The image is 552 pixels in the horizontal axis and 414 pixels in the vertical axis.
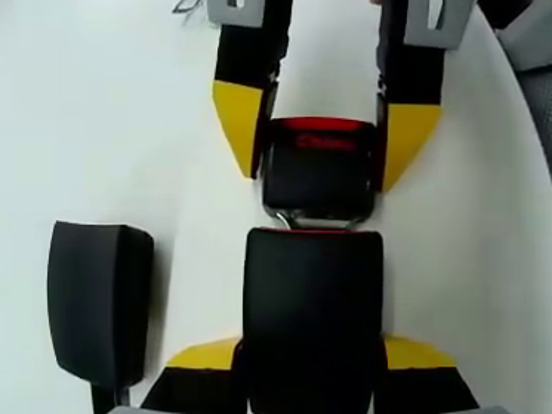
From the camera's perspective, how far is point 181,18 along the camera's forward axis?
0.672ft

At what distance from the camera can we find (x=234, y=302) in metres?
0.132

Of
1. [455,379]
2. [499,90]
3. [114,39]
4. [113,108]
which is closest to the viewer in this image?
[455,379]

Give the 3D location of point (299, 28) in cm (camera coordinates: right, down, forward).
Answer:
(1.3, -11.8, 18.3)

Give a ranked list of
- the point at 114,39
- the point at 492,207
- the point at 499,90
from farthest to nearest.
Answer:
the point at 114,39
the point at 499,90
the point at 492,207

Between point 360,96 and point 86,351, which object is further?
point 360,96

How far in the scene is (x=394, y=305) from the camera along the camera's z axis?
0.123m

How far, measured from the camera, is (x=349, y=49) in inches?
6.77

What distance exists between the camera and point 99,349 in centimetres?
10.8

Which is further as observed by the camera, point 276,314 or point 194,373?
point 276,314

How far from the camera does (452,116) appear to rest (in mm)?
149

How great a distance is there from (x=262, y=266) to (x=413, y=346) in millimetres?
58

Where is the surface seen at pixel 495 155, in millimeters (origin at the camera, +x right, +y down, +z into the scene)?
(117, -26, 138)

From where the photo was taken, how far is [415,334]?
11.7cm

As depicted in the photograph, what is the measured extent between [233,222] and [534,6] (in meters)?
0.262

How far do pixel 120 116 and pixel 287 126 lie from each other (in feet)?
0.383

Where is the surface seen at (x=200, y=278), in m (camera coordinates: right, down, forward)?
(-0.034, 0.033, 0.137)

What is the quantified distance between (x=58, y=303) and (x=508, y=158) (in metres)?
0.237

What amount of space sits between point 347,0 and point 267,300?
20.9cm

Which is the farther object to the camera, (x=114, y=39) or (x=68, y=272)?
(x=114, y=39)

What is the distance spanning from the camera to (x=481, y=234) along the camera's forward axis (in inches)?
4.97

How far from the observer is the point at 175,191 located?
0.504ft

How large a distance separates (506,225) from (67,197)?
246mm
